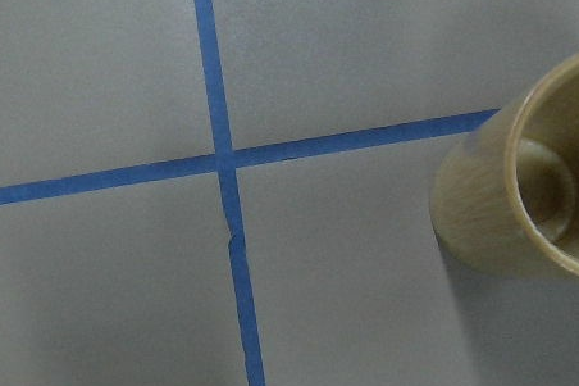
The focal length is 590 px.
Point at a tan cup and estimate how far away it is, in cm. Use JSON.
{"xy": [568, 185], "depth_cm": 31.7}
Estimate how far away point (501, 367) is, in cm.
32.8
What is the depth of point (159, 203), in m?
0.34
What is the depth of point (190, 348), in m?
0.34
